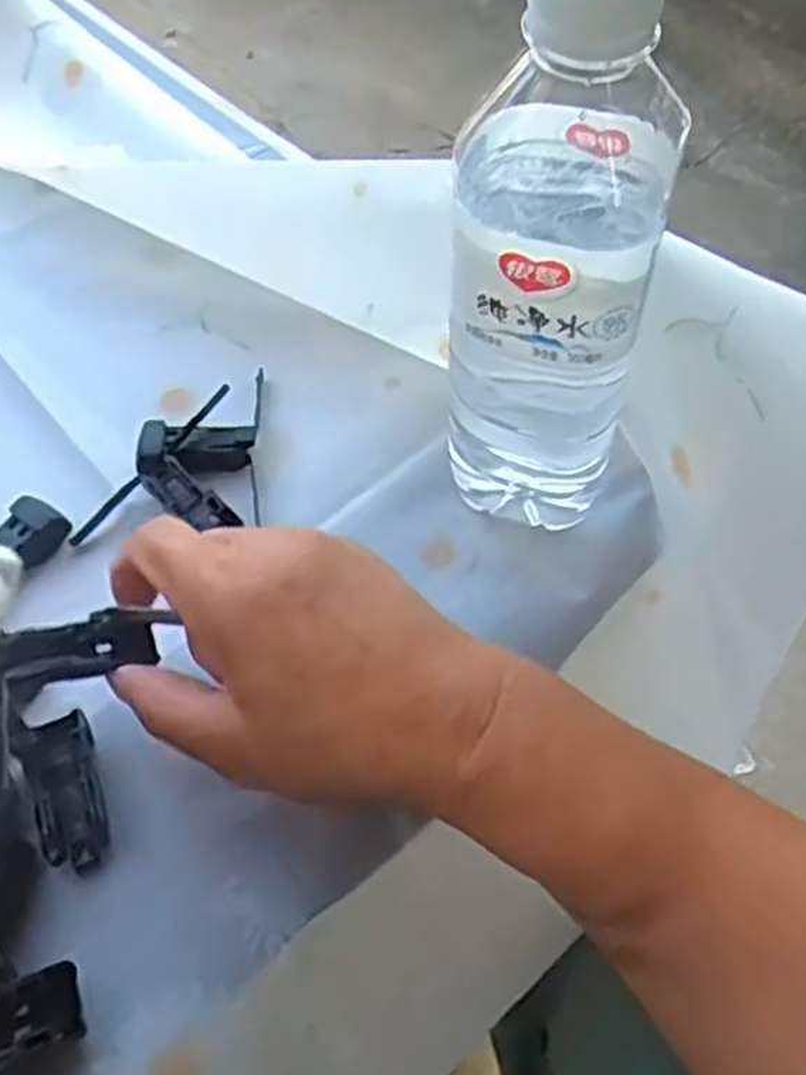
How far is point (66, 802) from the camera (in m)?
0.300
